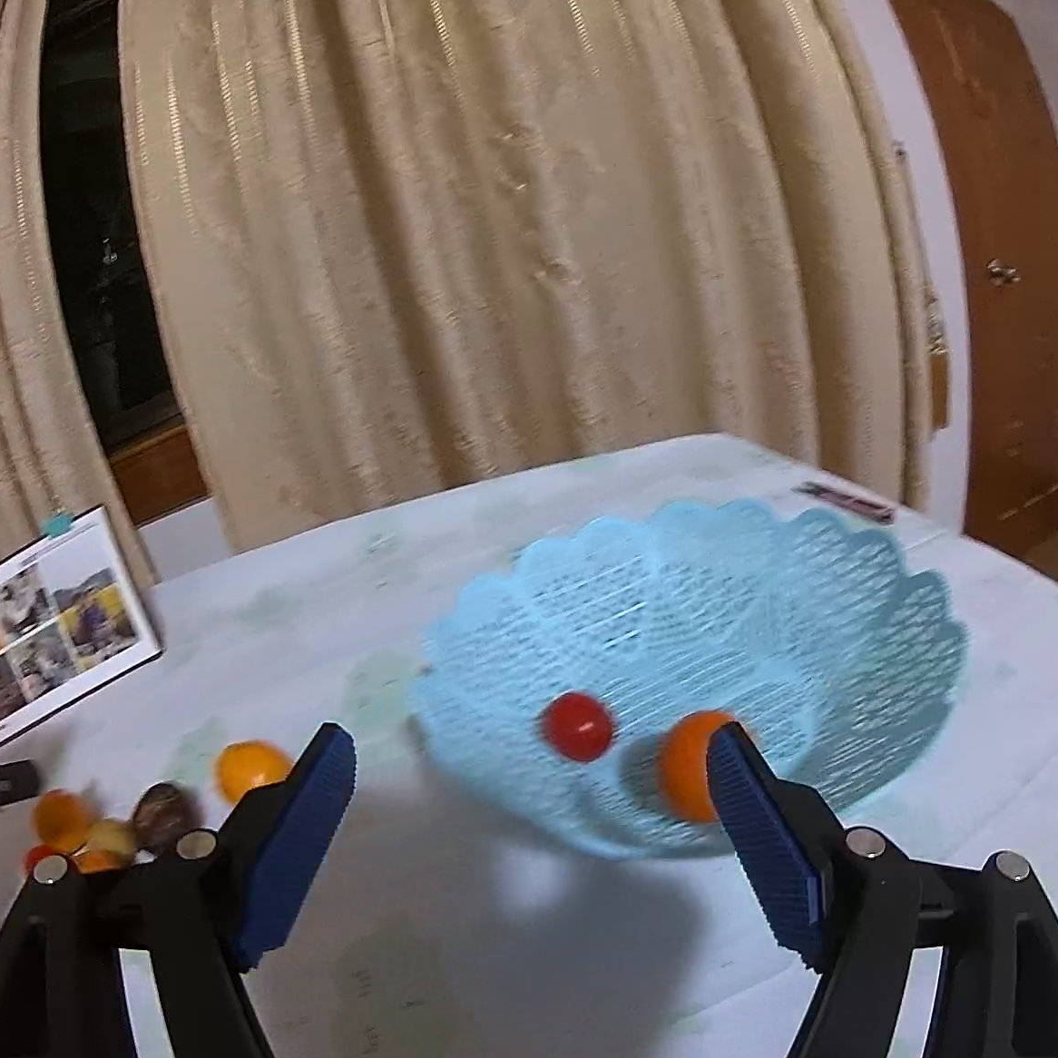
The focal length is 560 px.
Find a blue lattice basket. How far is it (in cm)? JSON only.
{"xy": [801, 624], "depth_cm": 24.5}
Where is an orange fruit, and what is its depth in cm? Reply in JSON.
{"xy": [247, 763], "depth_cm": 21.9}
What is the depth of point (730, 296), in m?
0.70
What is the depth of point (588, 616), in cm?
28.7
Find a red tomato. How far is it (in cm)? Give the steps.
Pixel: (574, 722)
Edge pixels: (553, 701), (605, 752)
Span in the image = √((605 - 553)² + (752 - 701)²) = 73 px
Actual span ≈ 2.9 cm
Distance from the camera = focal length × actual span / span in the image = 560 × 2.9 / 73 = 22.2 cm
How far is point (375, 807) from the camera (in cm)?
22.4
